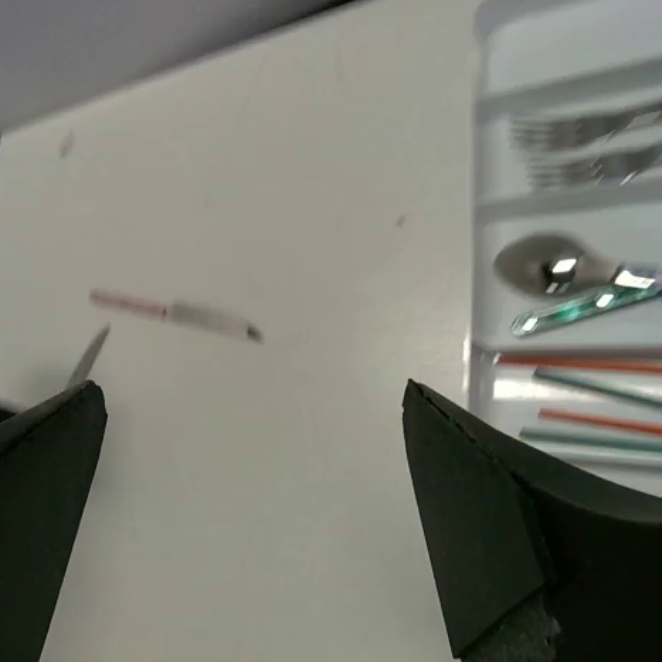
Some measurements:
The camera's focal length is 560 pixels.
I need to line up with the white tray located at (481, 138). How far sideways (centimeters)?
Right 16.1 cm
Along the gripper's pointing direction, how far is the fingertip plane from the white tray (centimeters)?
30.1 cm
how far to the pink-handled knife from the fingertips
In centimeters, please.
42.1 cm
